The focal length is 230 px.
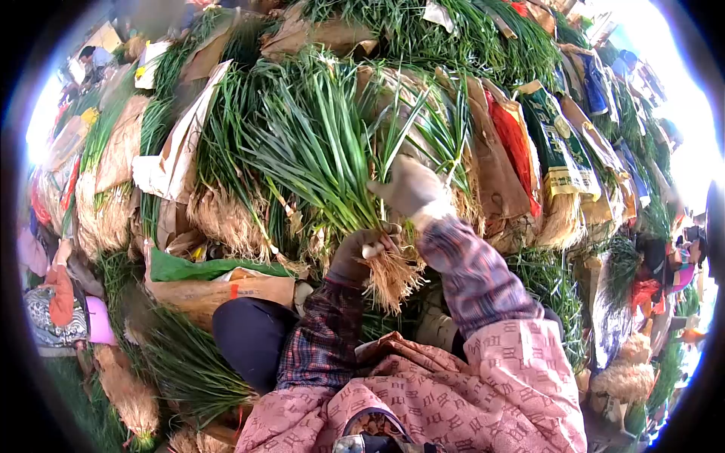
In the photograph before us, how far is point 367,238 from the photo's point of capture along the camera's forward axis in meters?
0.368

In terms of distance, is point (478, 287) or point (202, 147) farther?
point (202, 147)

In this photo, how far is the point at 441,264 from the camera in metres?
0.331

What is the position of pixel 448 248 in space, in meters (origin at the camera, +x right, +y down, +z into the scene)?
(0.111, 0.030, 0.320)

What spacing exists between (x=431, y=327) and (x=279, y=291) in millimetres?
463

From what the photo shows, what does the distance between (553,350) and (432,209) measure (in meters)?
0.269

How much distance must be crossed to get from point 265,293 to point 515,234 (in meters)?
0.760

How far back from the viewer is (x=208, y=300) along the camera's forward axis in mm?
543

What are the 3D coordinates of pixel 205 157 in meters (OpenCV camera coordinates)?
(-0.487, -0.207, 0.535)

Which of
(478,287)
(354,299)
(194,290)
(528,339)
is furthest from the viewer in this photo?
(194,290)

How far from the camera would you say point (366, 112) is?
51.3 cm

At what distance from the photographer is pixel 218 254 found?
56.9cm

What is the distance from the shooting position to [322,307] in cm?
36.2

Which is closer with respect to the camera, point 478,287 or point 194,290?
point 478,287

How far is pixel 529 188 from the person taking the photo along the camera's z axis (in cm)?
49.4

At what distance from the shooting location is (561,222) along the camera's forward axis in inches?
21.05

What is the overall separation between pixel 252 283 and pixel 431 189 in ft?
1.733

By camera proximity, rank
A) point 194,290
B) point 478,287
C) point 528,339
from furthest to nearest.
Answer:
point 194,290 > point 478,287 > point 528,339

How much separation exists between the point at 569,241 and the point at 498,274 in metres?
0.536

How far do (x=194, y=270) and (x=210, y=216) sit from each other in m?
0.155

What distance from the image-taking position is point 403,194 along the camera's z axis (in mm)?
357

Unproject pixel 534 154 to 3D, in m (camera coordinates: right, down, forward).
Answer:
(0.439, -0.195, 0.486)

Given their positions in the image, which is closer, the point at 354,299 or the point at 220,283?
the point at 354,299
